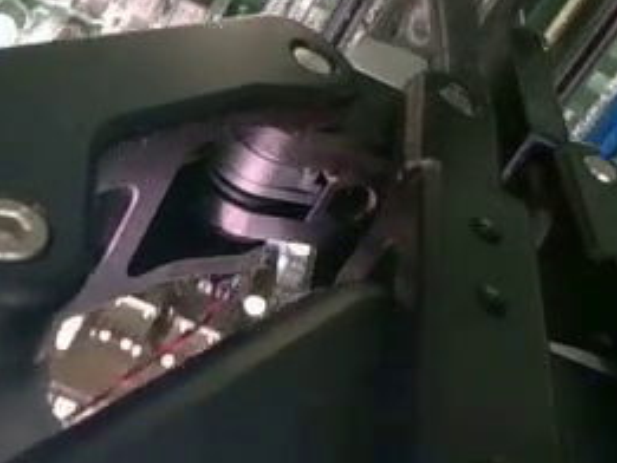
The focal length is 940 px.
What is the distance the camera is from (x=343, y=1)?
0.205 m

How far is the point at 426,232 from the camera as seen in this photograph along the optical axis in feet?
0.300

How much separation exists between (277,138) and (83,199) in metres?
0.035

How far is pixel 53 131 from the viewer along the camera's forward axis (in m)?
0.085

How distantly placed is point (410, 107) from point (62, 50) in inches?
1.90

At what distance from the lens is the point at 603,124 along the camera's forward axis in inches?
8.38

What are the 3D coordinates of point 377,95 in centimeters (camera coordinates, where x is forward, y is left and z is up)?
(12.2, -0.9, 1.8)

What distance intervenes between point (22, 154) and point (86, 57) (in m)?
0.018

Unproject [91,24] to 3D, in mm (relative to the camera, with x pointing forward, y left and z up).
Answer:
(218, 50, 48)

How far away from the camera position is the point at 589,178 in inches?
4.87

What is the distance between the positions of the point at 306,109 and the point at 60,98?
3.3 centimetres

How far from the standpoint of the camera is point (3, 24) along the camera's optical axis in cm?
21.5

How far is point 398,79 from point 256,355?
66 mm

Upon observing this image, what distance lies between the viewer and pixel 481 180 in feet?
0.340

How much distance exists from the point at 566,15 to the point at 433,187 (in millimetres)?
101

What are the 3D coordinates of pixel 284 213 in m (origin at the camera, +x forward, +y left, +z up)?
(0.113, 0.003, 0.002)

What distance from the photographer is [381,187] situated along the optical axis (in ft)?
0.382

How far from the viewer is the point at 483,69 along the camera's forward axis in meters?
0.139
